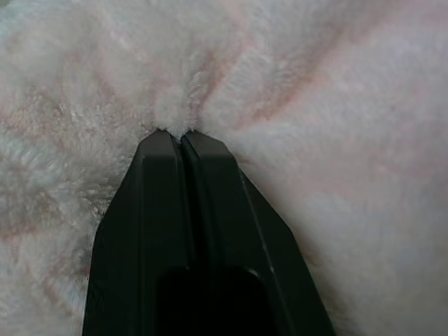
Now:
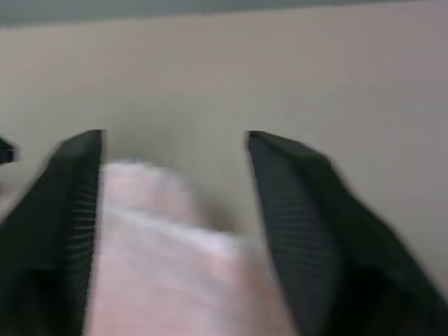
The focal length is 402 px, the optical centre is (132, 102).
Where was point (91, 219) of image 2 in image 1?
on the gripper
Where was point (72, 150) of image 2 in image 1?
on the gripper
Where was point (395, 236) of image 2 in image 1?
on the gripper
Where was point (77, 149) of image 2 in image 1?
on the gripper
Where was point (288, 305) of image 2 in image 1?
on the gripper
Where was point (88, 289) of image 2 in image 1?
on the gripper
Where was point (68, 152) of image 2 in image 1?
on the gripper
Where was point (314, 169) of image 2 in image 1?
on the gripper
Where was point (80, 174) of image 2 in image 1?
on the gripper
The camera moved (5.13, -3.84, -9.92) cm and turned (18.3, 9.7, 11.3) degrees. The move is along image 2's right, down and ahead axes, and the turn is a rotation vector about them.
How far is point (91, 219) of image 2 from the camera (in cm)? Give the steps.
In image 1: it moves with the camera, so can't triangulate
Estimated depth ≈ 7.5 cm
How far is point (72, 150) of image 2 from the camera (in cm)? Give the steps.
In image 1: it moves with the camera, so can't triangulate
Estimated depth ≈ 8.2 cm
